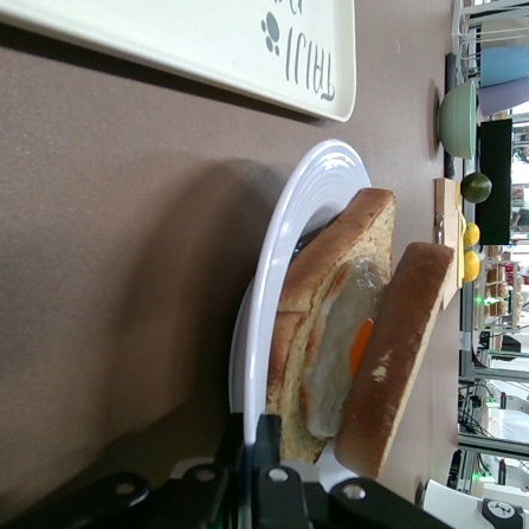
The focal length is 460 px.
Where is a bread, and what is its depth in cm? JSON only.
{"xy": [381, 387], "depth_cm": 16.5}
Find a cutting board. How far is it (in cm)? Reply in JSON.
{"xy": [447, 204], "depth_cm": 85.3}
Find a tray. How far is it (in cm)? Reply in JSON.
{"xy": [273, 47], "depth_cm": 23.4}
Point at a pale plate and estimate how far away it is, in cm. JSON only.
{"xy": [329, 174], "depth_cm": 21.3}
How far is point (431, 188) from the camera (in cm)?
74.6
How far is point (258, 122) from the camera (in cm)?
22.6
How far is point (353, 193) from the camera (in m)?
0.251
